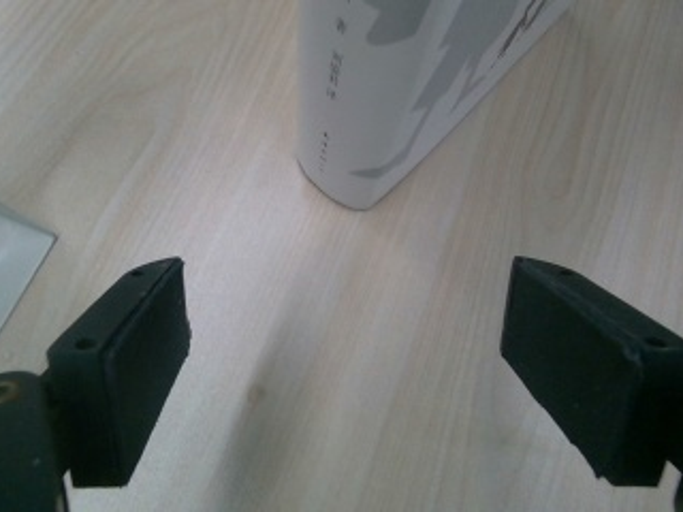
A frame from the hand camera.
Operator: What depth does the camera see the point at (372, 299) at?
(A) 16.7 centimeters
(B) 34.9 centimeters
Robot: (A) 16.7 centimeters
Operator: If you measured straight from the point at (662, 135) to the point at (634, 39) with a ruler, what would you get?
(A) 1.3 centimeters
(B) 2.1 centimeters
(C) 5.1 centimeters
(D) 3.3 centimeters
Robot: (C) 5.1 centimeters
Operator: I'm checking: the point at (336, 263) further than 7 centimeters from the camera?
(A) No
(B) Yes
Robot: (B) Yes
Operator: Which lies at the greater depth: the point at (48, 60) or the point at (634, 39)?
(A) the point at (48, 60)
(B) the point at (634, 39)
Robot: (B) the point at (634, 39)
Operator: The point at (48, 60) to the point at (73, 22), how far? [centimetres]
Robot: 2.3 centimeters
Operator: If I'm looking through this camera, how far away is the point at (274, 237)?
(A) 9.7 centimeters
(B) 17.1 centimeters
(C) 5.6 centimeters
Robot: (B) 17.1 centimeters
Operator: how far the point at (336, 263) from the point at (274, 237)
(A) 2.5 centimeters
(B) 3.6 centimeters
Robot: (A) 2.5 centimeters
